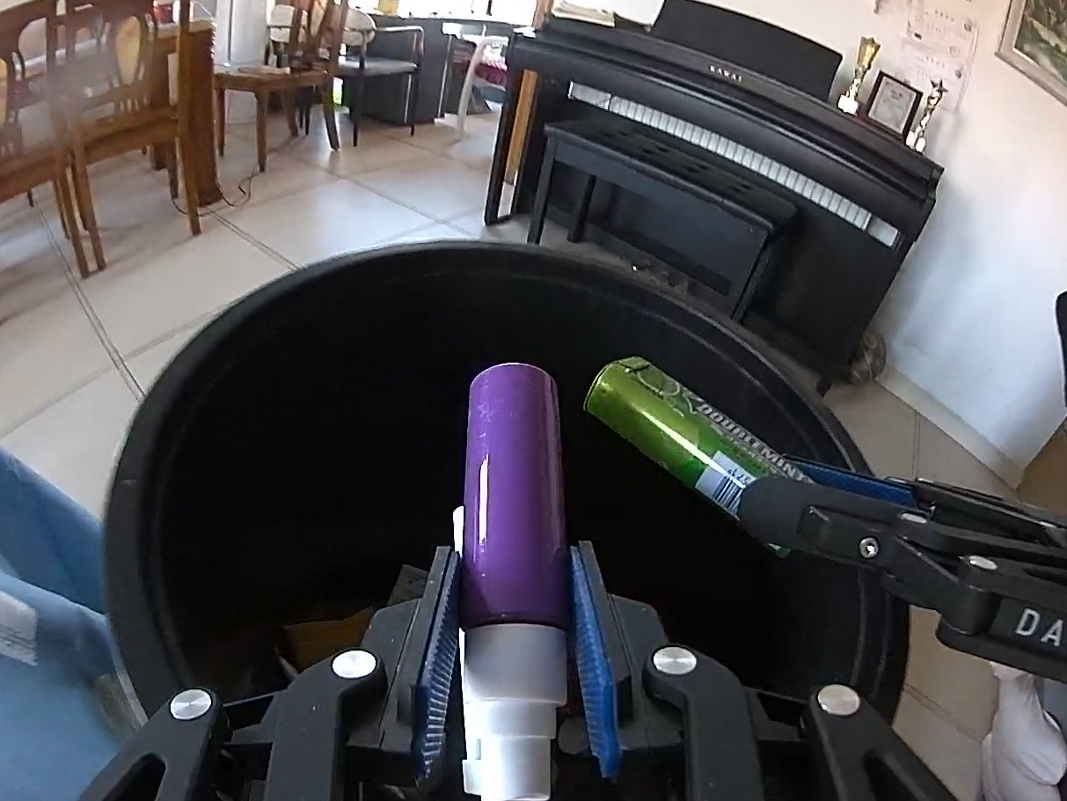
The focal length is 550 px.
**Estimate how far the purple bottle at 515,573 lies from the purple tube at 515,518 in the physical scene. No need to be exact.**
14mm

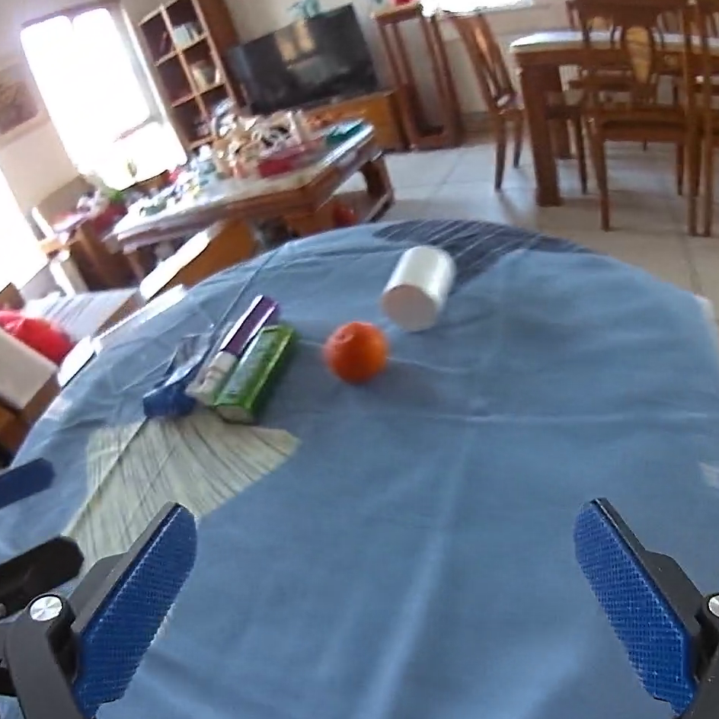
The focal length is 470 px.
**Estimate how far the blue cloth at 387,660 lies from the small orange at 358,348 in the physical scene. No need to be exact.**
175mm

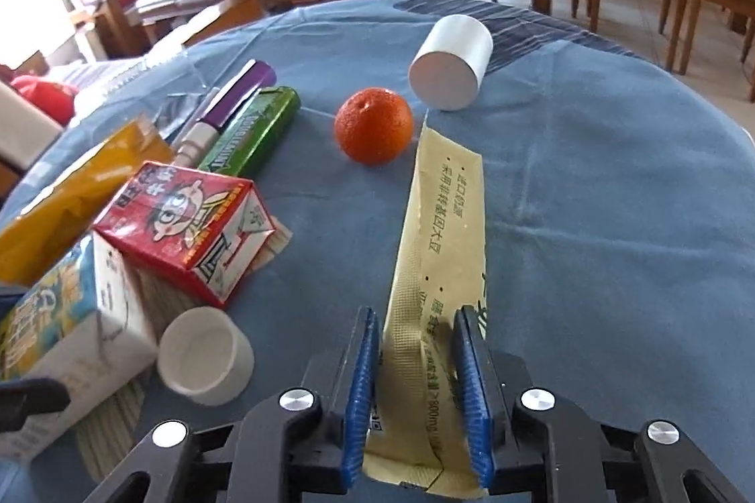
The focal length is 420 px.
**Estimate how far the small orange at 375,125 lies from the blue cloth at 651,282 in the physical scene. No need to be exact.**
129mm

